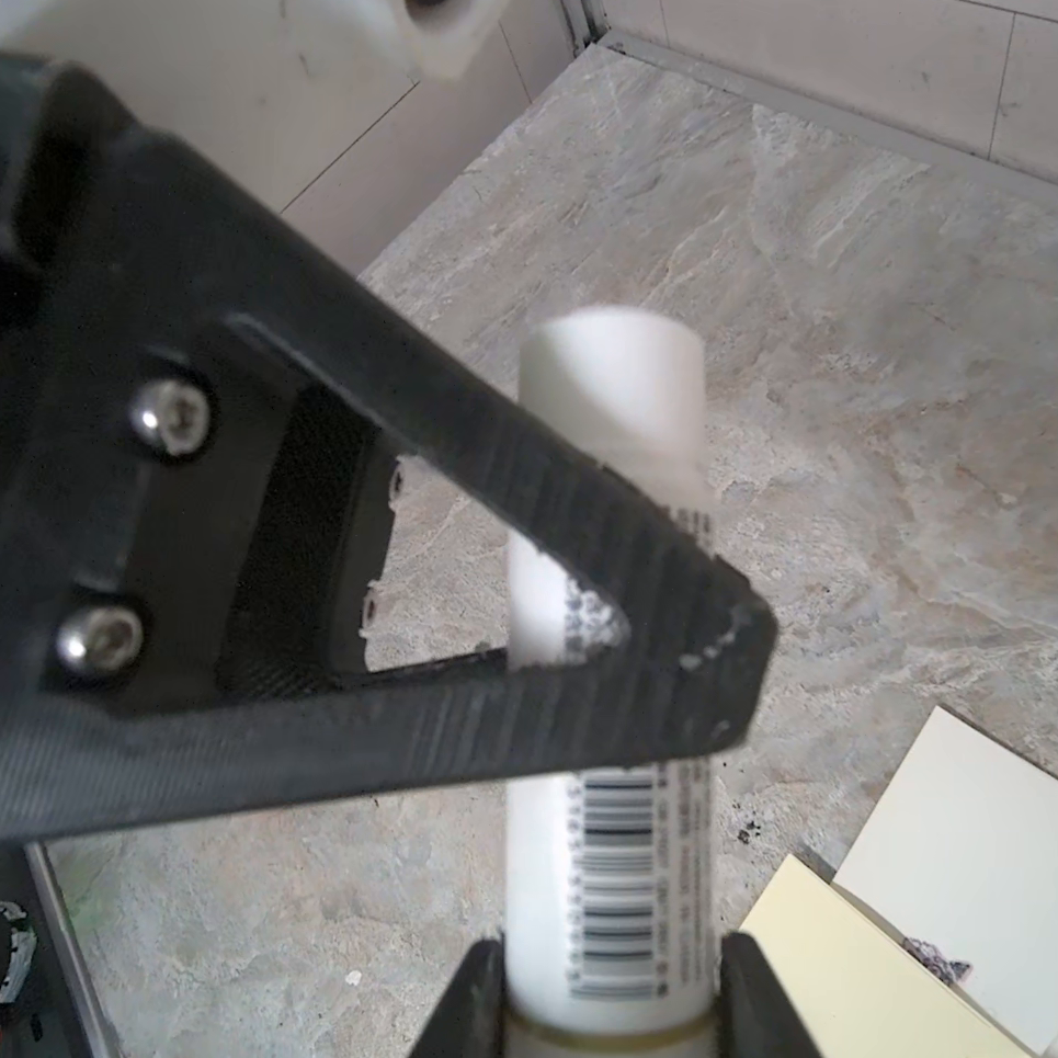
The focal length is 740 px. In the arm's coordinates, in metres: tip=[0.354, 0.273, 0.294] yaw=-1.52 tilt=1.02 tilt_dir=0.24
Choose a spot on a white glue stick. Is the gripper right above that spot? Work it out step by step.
White glue stick: at (606, 864)
Going straight down, the gripper lands at: (588, 982)
Error right in the image ≈ 0.008 m
Error up in the image ≈ 0.010 m
Image right, in the arm's axes = (cos(yaw), sin(yaw)) = (cos(-1.52), sin(-1.52)) = (0.051, -0.999)
Image up, in the arm's axes = (-sin(yaw), cos(yaw)) = (0.999, 0.051)
Move = error right × image right + error up × image up = 0.008 × (0.051, -0.999) + 0.010 × (0.999, 0.051) = (0.010, -0.007) m
Target = tip + move = (0.354, 0.273) + (0.010, -0.007) = (0.364, 0.266) m
Distance to move = √(0.010² + (-0.007)²) = 0.012 m
Lined up (within 0.02 m)? 0.012 < 0.02, so yes
